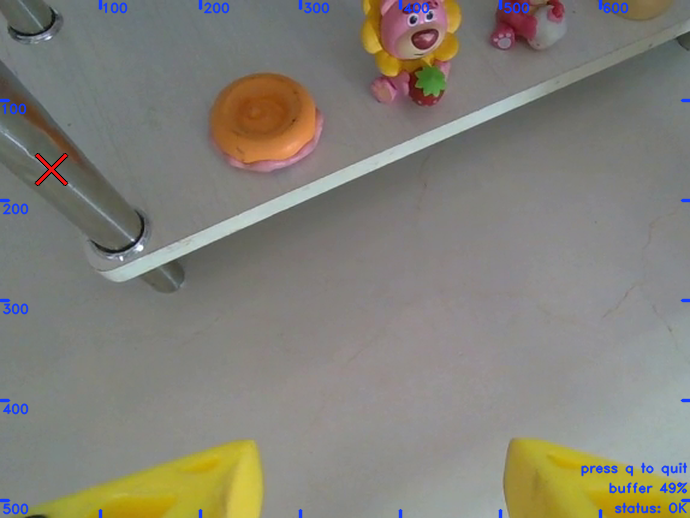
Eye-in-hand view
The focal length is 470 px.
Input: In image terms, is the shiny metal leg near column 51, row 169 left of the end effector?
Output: Yes
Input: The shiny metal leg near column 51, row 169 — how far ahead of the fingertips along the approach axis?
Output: 4.3 in
